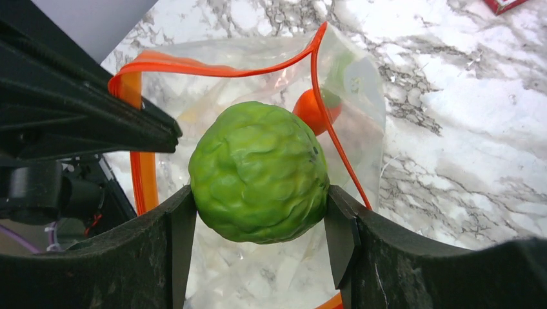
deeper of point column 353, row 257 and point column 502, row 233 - Point column 502, row 233.
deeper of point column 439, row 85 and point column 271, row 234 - Point column 439, row 85.
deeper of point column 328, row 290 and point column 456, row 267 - Point column 328, row 290.
